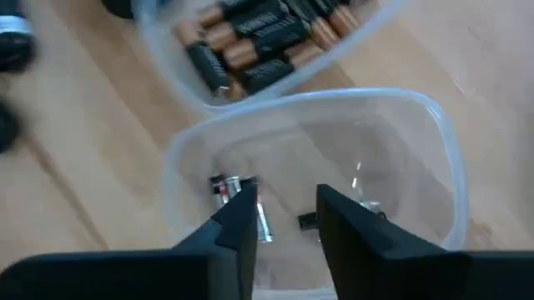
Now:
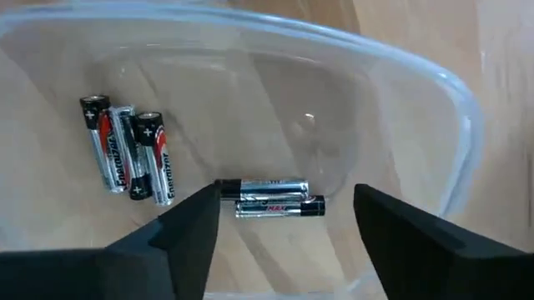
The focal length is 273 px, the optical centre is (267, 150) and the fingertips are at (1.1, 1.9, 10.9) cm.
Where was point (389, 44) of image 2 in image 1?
[380, 89]
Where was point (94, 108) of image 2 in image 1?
[217, 180]
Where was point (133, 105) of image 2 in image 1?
[238, 175]
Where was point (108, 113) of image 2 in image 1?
[225, 182]
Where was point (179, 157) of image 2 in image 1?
[271, 204]
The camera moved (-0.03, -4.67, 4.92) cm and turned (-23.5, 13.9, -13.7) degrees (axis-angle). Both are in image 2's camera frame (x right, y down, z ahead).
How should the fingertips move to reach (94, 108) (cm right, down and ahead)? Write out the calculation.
Match in image 1: (217, 180)
Lens distortion: small
With the camera's turn undone = (217, 180) rotated by (23.5, -13.9, 13.7) degrees = (147, 40)
Parallax in y = 40 - 108 = -68 px
Pixels from centre = 40 - 150 = -110 px
Depth = (focal length · move down - pixels from centre · move ahead) / parallax = (273 · (-4.67) - (-110) · 4.92) / (-68) = (-1274.91 - (-541.2)) / (-68) = -733.71 / (-68) = 10.8 cm
Right of the camera = (x - centre x) · depth / focal length = (94 - 267) · 10.8 / 273 = -6.8 cm
Down from the camera = (y - centre y) · depth / focal length = (108 - 150) · 10.8 / 273 = -1.7 cm
From the fingertips = (right, down, depth) - fingertips = (-6.8, -1.7, 10.8) - (1.1, 1.9, 10.9) = (-7.9, -3.6, -0.1) cm
Would closing now pinch that exact spot? no
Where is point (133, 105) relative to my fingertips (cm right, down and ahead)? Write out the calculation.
Match in image 1: (238, 175)
Lens distortion: small
With the camera's turn undone = (238, 175) rotated by (23.5, -13.9, 13.7) degrees = (173, 41)
Parallax in y = 41 - 105 = -64 px
Pixels from centre = 41 - 150 = -109 px
Depth = (focal length · move down - pixels from centre · move ahead) / parallax = (273 · (-4.67) - (-109) · 4.92) / (-64) = (-1274.91 - (-536.28)) / (-64) = -738.63 / (-64) = 11.5 cm
Right of the camera = (x - centre x) · depth / focal length = (133 - 267) · 11.5 / 273 = -5.6 cm
Down from the camera = (y - centre y) · depth / focal length = (105 - 150) · 11.5 / 273 = -1.9 cm
From the fingertips = (right, down, depth) - fingertips = (-5.6, -1.9, 11.5) - (1.1, 1.9, 10.9) = (-6.7, -3.8, 0.6) cm
Would closing now pinch that exact spot? no
